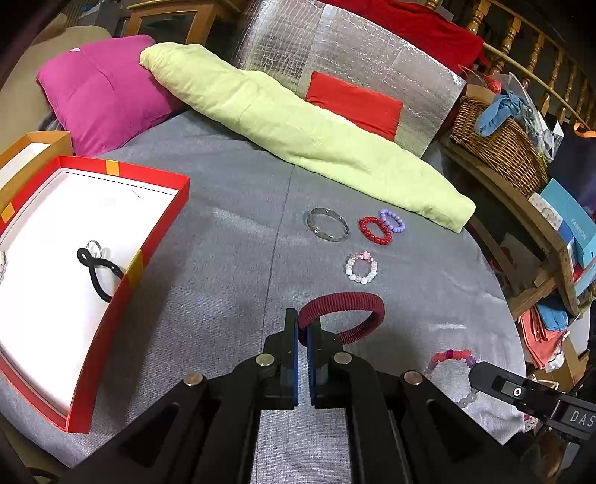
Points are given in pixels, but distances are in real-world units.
How much distance lies between the spot at pixel <381, 89> and the spot at pixel <314, 126>, point to point? Round it. Spell it out. Answer: sixty-six centimetres
The spot at pixel <282, 299> or the spot at pixel <456, 125>, which one's closer? Answer: the spot at pixel <282, 299>
Could you work out the distance between the red tray near <156, 238> and the spot at pixel <155, 376>? Round it. Spell it out. Answer: twelve centimetres
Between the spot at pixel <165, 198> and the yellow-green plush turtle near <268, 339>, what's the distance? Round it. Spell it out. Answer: not found
